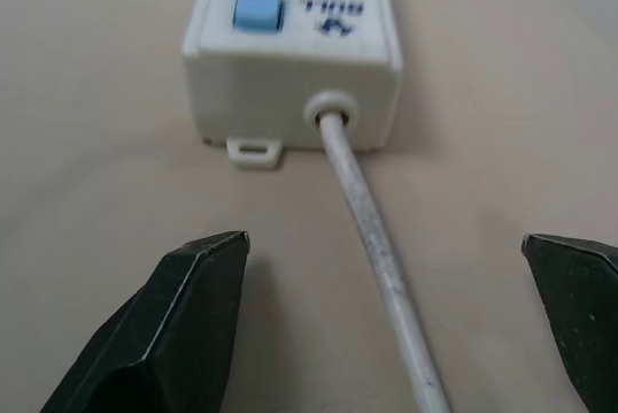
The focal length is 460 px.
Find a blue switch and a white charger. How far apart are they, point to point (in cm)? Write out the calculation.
Blue switch: pixel (259, 6), depth ~ 12.4 cm
White charger: pixel (292, 39), depth ~ 12.3 cm
Gap in the image plane ~ 1.3 cm
Depth gap = 12.4 - 12.3 = 0.1 cm
Straight-line distance = sqrt(gap in the image plane**2 + depth gap**2) = sqrt(1.3**2 + 0.1**2) = 1.3 cm
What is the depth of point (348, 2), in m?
0.139
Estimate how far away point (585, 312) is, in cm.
7.9
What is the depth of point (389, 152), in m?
0.151
